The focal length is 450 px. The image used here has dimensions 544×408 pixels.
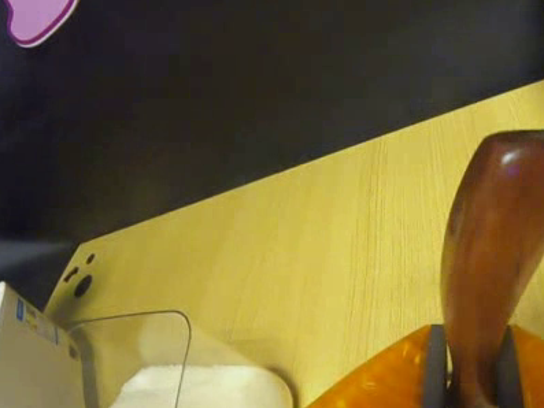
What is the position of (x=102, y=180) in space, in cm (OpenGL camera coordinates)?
(-25.4, 2.8, -60.8)

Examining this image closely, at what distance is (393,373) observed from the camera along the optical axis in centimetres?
10.9

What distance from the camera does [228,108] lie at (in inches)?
18.61

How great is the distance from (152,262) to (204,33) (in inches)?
13.84

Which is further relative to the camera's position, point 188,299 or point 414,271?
point 188,299

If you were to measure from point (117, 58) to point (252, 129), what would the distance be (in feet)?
0.59

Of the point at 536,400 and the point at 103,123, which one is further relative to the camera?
the point at 103,123

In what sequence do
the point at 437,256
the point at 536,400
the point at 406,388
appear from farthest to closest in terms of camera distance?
the point at 437,256
the point at 406,388
the point at 536,400

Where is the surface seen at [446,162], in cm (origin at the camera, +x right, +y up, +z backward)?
(16.1, 4.3, -38.1)

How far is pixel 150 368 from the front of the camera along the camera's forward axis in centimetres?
39.3

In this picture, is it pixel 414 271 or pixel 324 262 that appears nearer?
pixel 414 271

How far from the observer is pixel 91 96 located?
1.544ft

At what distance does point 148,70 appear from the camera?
435mm

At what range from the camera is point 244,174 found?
1.851 feet

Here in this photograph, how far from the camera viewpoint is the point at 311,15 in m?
0.37

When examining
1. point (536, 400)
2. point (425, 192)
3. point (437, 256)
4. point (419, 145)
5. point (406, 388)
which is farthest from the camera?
point (419, 145)

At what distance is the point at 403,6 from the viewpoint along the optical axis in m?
0.35

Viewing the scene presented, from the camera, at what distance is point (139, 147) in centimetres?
53.9

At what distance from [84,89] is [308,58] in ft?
0.87

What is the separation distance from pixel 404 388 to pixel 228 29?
378 millimetres

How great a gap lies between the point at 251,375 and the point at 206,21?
33.5 cm

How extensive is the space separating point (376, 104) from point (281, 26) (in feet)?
0.47

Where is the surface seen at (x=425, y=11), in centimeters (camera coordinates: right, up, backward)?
(13.0, 20.0, -34.7)
